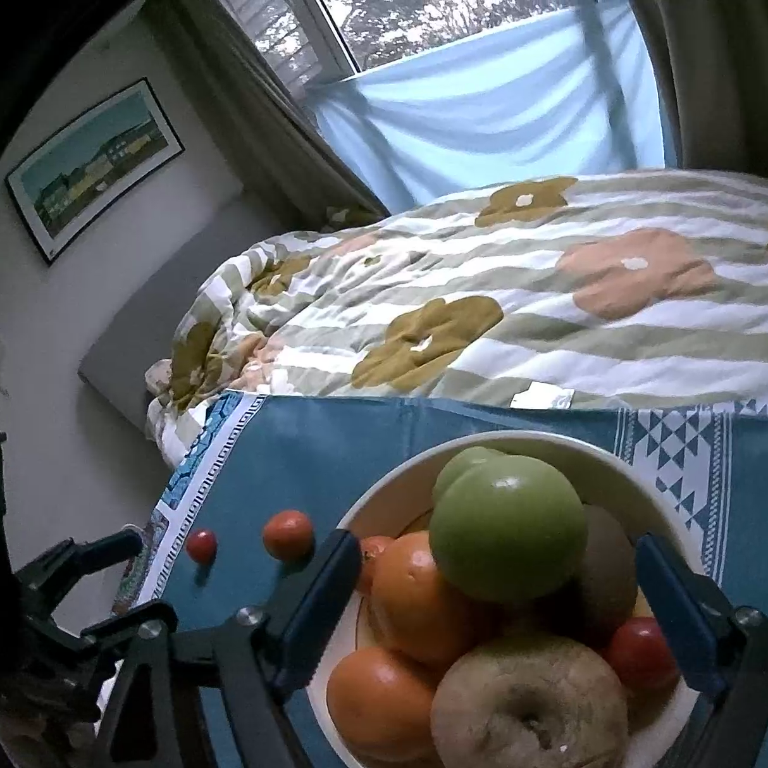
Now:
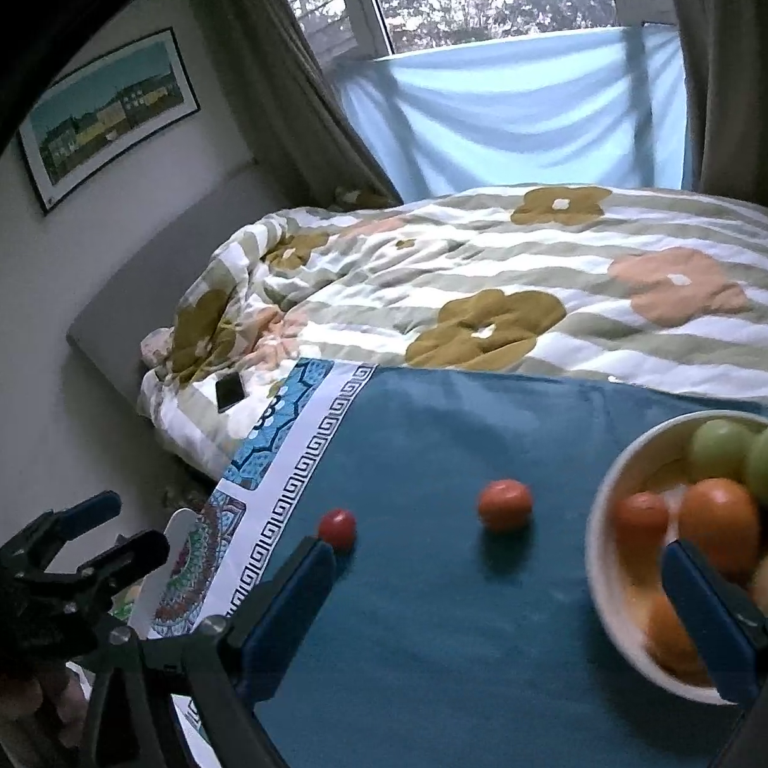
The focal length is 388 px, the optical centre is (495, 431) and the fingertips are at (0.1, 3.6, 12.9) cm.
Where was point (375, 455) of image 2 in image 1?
[244, 480]
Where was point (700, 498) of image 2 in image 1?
[397, 557]
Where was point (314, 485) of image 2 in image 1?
[205, 506]
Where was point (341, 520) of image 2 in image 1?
[203, 538]
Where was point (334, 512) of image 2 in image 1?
[200, 531]
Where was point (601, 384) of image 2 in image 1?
[421, 404]
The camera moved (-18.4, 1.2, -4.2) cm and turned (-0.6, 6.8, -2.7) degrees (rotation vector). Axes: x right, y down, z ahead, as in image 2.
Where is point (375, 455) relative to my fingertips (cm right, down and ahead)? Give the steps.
In image 1: (244, 480)
Lens distortion: too large to triangulate
Depth by eye ≈ 33.5 cm
Right of the camera ≈ -10.7 cm
Down from the camera ≈ 2.2 cm
Offset = (right, down, depth) - fingertips = (-10.7, 2.2, 33.5) - (0.1, 3.6, 12.9) = (-10.8, -1.4, 20.6) cm
If I closed now, would that point be between the fingertips? no
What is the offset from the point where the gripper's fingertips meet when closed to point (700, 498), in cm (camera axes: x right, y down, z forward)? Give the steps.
In image 1: (397, 557)
Lens distortion: too large to triangulate
Depth by eye ≈ 19.7 cm
Right of the camera ≈ 11.7 cm
Down from the camera ≈ 3.8 cm
Offset = (right, down, depth) - fingertips = (11.7, 3.8, 19.7) - (0.1, 3.6, 12.9) = (11.6, 0.2, 6.8) cm
If I closed now, would that point be between the fingertips? no
